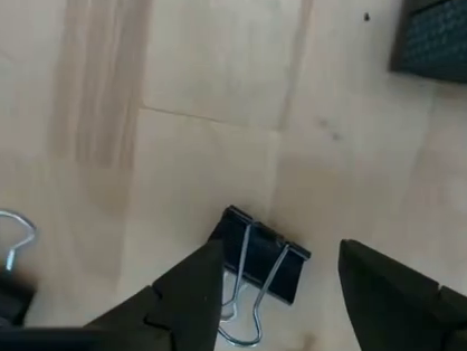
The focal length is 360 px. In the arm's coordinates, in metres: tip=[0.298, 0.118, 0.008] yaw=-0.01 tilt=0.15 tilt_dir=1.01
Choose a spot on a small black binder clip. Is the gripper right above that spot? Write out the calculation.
Small black binder clip: pixel (260, 271)
Spot straight below the gripper: (274, 236)
Error right in the picture ~ -0.005 m
Error up in the picture ~ -0.012 m
Picture right, in the arm's axes = (cos(yaw), sin(yaw)) = (cos(-0.01), sin(-0.01)) = (1.000, -0.010)
Picture up, in the arm's axes = (-sin(yaw), cos(yaw)) = (0.010, 1.000)
Move = error right * picture right + error up * picture up = -0.005 * (1.000, -0.010) + (-0.012) * (0.010, 1.000) = (-0.005, -0.012) m
Target = tip + move = (0.298, 0.118) + (-0.005, -0.012) = (0.293, 0.106) m
Distance to move = sqrt((-0.005)**2 + (-0.012)**2) = 0.013 m
Lined up (within 0.02 m)? 0.013 < 0.02, so yes
